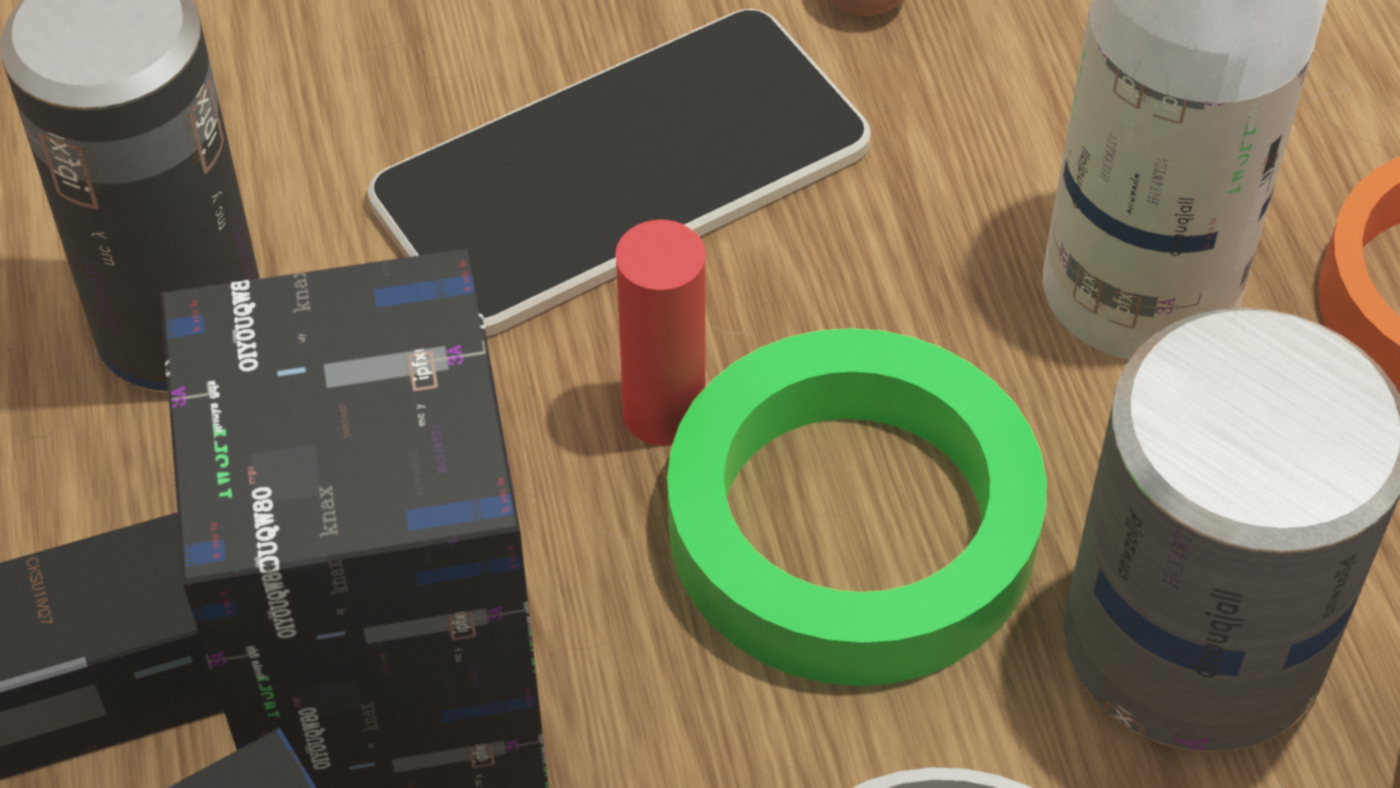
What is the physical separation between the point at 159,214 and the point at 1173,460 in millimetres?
285

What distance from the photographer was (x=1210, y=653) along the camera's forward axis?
0.629 m

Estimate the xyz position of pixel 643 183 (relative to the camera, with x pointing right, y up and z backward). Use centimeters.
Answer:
(-1.8, 6.7, -78.6)

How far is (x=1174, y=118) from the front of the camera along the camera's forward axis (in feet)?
2.191

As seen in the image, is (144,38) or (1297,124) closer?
(144,38)

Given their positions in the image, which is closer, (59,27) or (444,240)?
(59,27)

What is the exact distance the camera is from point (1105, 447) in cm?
62.2

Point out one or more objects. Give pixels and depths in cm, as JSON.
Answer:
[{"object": "can", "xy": [129, 162], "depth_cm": 65.9}]

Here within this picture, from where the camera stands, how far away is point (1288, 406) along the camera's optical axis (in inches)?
23.94

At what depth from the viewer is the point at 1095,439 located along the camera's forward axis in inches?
29.01

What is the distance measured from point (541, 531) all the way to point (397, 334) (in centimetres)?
22.3

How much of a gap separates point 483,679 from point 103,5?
0.801 ft

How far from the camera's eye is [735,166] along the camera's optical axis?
2.593 feet

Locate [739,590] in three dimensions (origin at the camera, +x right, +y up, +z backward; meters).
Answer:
(0.011, -0.054, -0.677)

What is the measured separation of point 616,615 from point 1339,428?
21.2cm

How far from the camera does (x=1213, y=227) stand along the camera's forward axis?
0.704 meters

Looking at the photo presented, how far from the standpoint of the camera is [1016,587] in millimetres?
689
